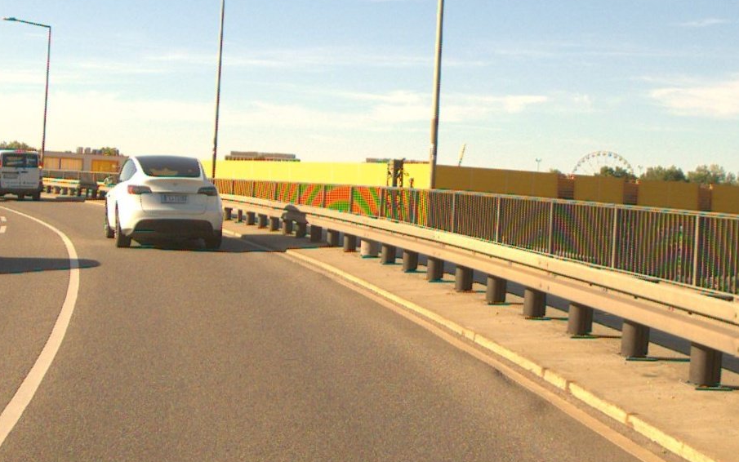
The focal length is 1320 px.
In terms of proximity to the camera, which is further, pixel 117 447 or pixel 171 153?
pixel 171 153

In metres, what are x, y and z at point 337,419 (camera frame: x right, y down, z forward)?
(-0.20, 1.08, 7.99)

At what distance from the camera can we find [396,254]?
775 inches

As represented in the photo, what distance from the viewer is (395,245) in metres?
19.8

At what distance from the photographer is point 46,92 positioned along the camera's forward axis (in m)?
70.7

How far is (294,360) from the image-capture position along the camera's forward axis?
10.1 metres

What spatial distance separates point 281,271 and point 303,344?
740cm

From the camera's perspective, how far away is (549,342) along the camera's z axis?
11054 mm

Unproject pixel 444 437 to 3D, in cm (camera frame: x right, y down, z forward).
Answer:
(42, 110, 751)

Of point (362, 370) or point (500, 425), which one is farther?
point (362, 370)

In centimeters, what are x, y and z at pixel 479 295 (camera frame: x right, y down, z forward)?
(119, 67, 1451)

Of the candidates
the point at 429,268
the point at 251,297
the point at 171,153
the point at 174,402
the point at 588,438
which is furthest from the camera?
the point at 171,153

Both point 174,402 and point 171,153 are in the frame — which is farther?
point 171,153

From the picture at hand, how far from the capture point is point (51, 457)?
262 inches

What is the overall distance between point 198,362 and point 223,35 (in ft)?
127

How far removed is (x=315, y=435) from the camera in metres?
7.44

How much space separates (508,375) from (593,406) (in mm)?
1070

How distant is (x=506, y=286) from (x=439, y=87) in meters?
14.0

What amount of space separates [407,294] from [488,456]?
8.06 meters

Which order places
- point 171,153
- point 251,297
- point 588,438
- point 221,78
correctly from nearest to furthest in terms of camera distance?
1. point 588,438
2. point 251,297
3. point 171,153
4. point 221,78

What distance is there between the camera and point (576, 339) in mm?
11186

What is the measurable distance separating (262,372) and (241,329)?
2595mm

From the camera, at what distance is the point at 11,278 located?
16.3 m
